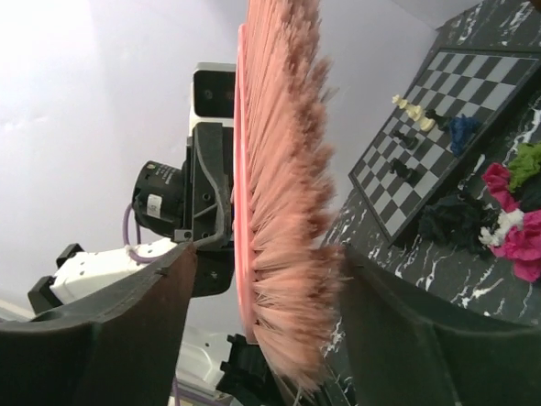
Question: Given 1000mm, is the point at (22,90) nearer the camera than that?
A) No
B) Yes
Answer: B)

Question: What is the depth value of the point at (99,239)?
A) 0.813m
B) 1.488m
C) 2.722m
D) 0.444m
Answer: A)

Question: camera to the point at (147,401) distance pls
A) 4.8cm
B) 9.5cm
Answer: B)

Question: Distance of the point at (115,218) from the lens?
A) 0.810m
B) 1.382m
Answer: A)

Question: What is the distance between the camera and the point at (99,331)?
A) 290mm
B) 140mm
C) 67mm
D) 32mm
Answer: C)

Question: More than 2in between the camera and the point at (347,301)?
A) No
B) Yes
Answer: B)

